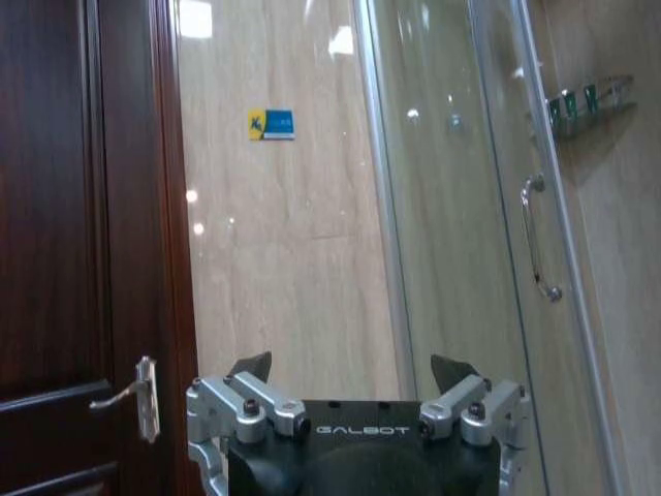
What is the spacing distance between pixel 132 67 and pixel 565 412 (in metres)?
1.11

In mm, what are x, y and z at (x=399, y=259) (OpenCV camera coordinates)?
(178, 18, 919)

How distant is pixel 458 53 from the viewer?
2.386 ft

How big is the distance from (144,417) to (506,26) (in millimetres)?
980

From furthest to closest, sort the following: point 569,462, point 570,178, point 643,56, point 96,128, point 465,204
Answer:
point 570,178 > point 643,56 > point 96,128 > point 465,204 > point 569,462

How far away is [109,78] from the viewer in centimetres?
85.5

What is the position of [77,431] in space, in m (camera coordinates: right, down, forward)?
(-0.569, 0.301, 0.739)

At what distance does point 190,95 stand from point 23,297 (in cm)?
50.2

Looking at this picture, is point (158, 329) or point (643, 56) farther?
point (643, 56)

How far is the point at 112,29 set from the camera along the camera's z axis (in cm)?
87.4

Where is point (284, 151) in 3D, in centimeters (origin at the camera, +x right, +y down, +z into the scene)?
(-13.2, -19.8, 89.1)

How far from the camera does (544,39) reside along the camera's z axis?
4.334ft

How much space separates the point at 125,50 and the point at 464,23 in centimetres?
84.2

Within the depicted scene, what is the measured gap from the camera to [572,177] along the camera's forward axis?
4.113ft

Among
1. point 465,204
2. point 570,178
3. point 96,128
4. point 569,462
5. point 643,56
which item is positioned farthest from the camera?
point 570,178

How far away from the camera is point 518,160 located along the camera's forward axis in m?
0.58

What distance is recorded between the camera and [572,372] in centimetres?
52.0

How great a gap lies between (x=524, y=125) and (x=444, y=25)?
311 mm

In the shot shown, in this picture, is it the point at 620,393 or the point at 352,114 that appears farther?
the point at 620,393

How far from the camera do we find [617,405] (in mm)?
1158

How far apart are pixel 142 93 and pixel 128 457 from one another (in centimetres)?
67.2

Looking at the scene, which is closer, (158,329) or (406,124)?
(158,329)

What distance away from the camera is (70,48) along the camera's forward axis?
2.744 feet
